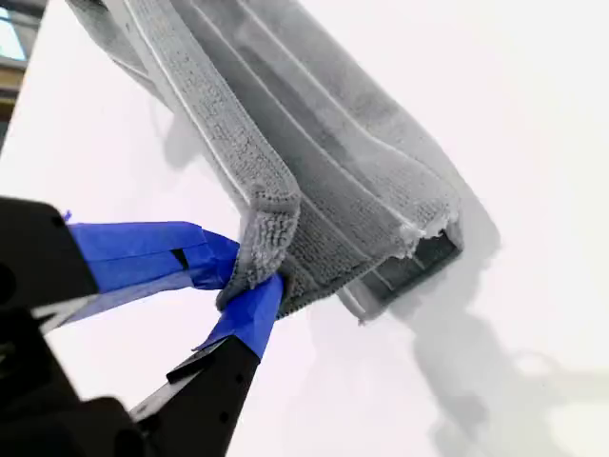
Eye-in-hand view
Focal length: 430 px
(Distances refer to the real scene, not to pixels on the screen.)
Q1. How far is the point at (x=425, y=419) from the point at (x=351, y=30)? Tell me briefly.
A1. Around 23.4 cm.

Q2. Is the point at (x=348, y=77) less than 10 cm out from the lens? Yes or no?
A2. no

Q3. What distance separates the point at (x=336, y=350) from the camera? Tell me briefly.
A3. Maybe 29.4 cm.

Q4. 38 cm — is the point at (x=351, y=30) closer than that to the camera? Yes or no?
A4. yes

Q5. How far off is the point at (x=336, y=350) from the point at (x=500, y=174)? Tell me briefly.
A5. Roughly 15.7 cm.

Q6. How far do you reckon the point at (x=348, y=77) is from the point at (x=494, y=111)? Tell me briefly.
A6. Around 8.4 cm.

